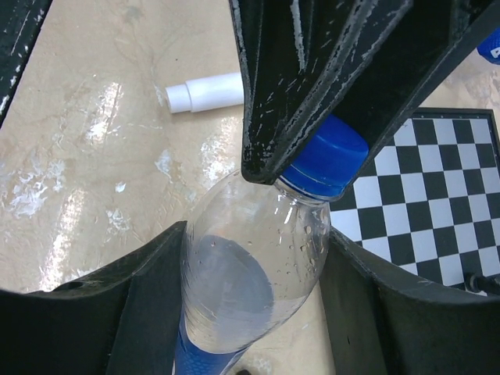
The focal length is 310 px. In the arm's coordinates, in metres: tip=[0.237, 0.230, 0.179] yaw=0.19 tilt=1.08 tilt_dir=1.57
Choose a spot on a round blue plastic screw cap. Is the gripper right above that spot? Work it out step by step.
Round blue plastic screw cap: pixel (326, 160)
Spot straight below the gripper: (253, 229)
Error right in the image ≈ 0.001 m
Error up in the image ≈ 0.016 m
Image right, in the arm's axes = (cos(yaw), sin(yaw)) = (cos(0.19), sin(0.19)) = (0.982, 0.189)
Image up, in the arm's axes = (-sin(yaw), cos(yaw)) = (-0.189, 0.982)
Move = error right * image right + error up * image up = 0.001 * (0.982, 0.189) + 0.016 * (-0.189, 0.982) = (-0.002, 0.016) m
New position = tip + move = (0.237, 0.230) + (-0.002, 0.016) = (0.235, 0.246) m
Distance to move = sqrt((-0.002)^2 + 0.016^2) = 0.016 m
Lined up (within 0.02 m)? 0.016 < 0.02, so yes
